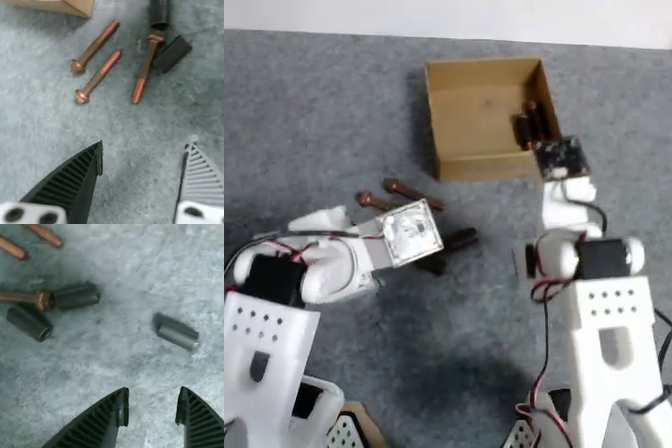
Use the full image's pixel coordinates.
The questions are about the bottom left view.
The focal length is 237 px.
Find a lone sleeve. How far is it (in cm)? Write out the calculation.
Pixel: (177, 332)
Edge pixels: (152, 321), (196, 341)
Size in the image = √((196 − 152)² + (341 − 321)²) = 48 px
Physical size ≈ 4.3 cm
Depth = focal length × physical size / size in the image = 237 × 4.3 / 48 = 21.2 cm
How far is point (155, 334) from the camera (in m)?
0.21
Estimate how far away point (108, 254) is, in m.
0.21
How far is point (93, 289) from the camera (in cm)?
20.0
